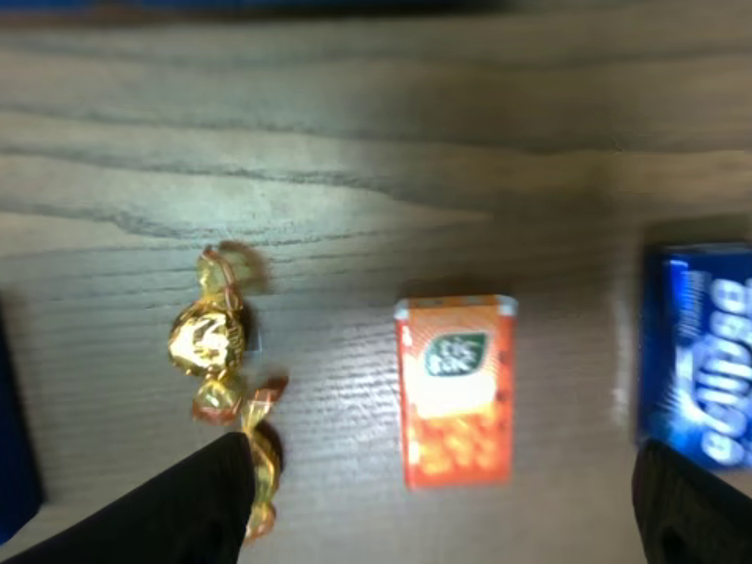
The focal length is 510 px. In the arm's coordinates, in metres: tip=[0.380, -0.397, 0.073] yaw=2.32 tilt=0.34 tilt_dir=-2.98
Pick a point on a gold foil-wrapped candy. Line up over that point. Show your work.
Gold foil-wrapped candy: at (212, 345)
Spot straight below the gripper: (407, 363)
Offset right in the picture ≈ -0.060 m
Offset up in the picture ≈ 0.006 m
Picture right, in the arm's axes = (cos(yaw), sin(yaw)) = (cos(2.32), sin(2.32)) = (-0.681, 0.732)
Picture up, in the arm's axes = (-sin(yaw), cos(yaw)) = (-0.732, -0.681)
Move = offset right × picture right + offset up × picture up = -0.060 × (-0.681, 0.732) + 0.006 × (-0.732, -0.681) = (0.036, -0.048) m
Goal = tip + move = (0.380, -0.397) + (0.036, -0.048) = (0.416, -0.445) m
Distance to move = √(0.036² + (-0.048)²) = 0.060 m
Lined up before the move (within 0.02 m)? 0.060 ≥ 0.02, so no
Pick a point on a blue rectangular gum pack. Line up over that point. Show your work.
Blue rectangular gum pack: at (710, 376)
Spot straight below the gripper: (407, 363)
Offset right in the picture ≈ 0.094 m
Offset up in the picture ≈ -0.004 m
Picture right, in the arm's axes = (cos(yaw), sin(yaw)) = (cos(2.32), sin(2.32)) = (-0.681, 0.732)
Picture up, in the arm's axes = (-sin(yaw), cos(yaw)) = (-0.732, -0.681)
Move = offset right × picture right + offset up × picture up = 0.094 × (-0.681, 0.732) + (-0.004) × (-0.732, -0.681) = (-0.061, 0.072) m
Goal = tip + move = (0.380, -0.397) + (-0.061, 0.072) = (0.319, -0.325) m
Distance to move = √((-0.061)² + 0.072²) = 0.094 m
Lined up before the move (within 0.02 m)? 0.094 ≥ 0.02, so no
